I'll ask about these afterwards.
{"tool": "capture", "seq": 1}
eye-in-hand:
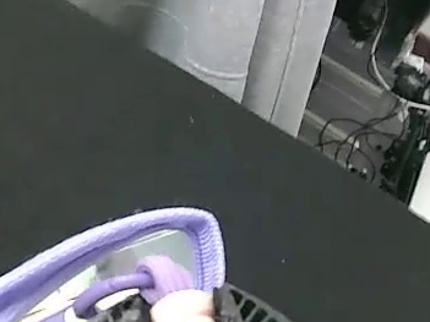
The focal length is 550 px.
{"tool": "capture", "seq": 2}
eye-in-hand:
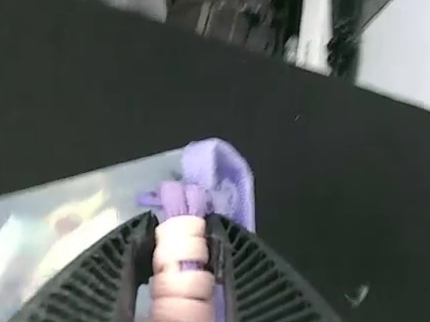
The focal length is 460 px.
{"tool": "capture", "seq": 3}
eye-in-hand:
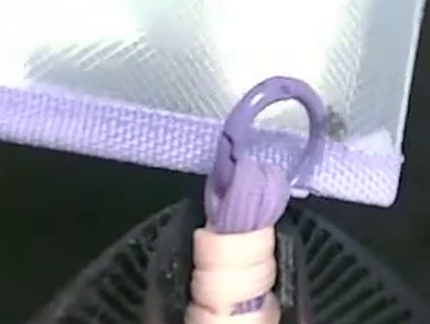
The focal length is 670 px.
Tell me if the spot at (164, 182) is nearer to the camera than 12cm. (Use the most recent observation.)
No
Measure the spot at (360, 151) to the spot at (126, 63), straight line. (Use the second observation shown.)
The distance separating the spot at (360, 151) and the spot at (126, 63) is roughly 18.5cm.
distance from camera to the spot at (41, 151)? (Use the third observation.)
The range from the camera to the spot at (41, 151) is 17.7cm.
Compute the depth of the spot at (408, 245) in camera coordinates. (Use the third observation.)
From where the picture was taken, the spot at (408, 245) is about 20.0cm away.
